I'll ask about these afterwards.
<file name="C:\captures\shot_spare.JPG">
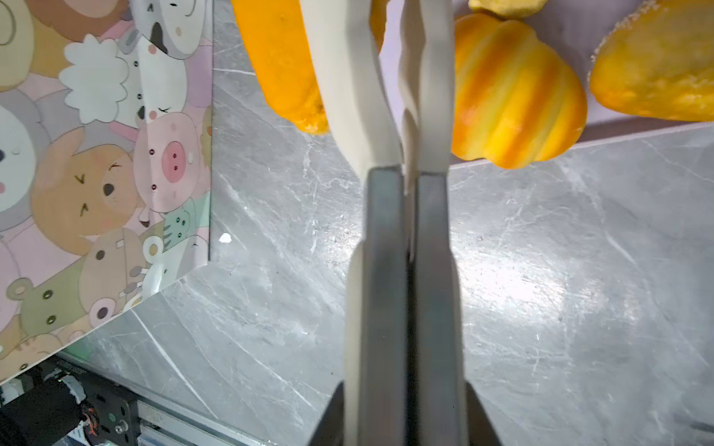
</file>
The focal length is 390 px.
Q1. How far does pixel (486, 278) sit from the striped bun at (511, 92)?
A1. 0.128 m

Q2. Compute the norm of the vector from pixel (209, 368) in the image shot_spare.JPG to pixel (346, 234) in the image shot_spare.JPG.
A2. 0.219 m

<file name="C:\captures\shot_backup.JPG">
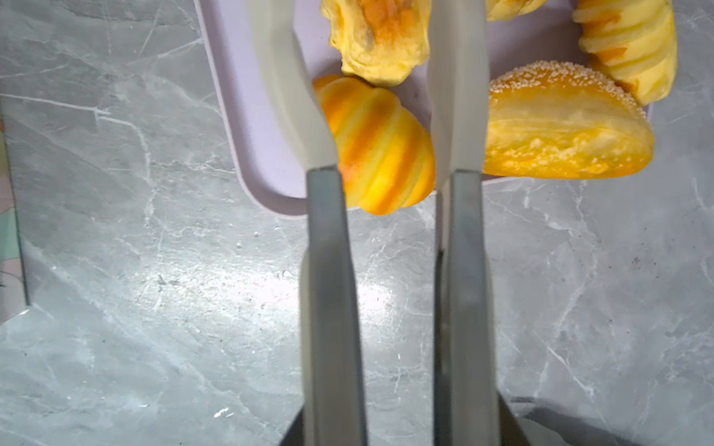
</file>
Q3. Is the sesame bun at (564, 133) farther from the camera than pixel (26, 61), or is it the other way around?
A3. pixel (26, 61)

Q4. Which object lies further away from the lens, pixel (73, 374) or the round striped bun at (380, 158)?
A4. pixel (73, 374)

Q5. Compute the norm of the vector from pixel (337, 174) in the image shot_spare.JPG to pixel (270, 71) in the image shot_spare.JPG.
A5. 0.141 m

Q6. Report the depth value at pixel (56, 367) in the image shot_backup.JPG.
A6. 0.305 m

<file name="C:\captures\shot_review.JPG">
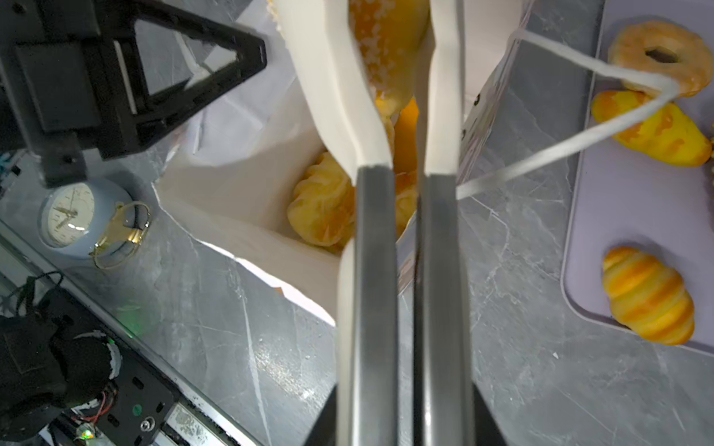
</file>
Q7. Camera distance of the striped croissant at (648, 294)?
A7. 0.328 m

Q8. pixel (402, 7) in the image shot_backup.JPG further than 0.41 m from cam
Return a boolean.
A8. false

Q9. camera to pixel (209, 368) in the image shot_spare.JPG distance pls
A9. 0.414 m

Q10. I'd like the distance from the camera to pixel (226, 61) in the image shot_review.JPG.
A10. 0.202 m

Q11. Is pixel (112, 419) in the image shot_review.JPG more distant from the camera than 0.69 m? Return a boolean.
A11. false

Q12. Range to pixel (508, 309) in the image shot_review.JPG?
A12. 0.403 m

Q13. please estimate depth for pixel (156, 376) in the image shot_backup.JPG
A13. 0.306 m

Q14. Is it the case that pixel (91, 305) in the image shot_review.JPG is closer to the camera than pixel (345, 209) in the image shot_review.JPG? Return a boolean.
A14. false

